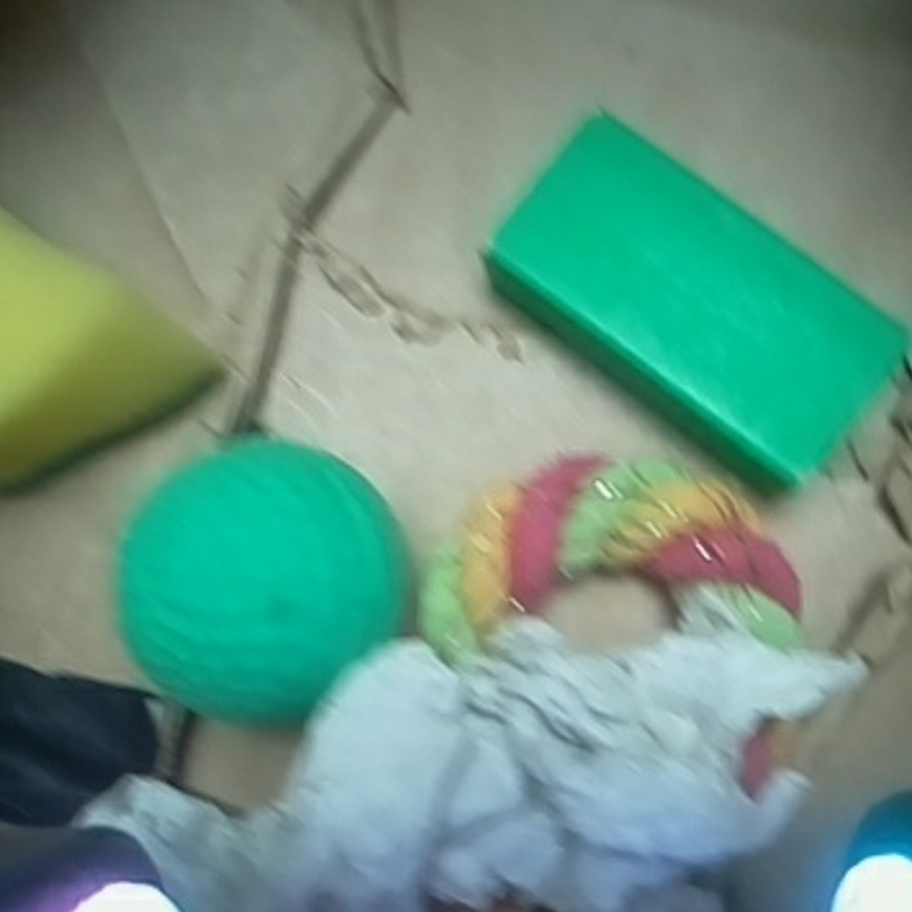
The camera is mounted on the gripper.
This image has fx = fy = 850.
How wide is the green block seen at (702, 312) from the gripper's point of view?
31 mm
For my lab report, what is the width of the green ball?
38 mm
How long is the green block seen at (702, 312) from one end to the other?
59 mm
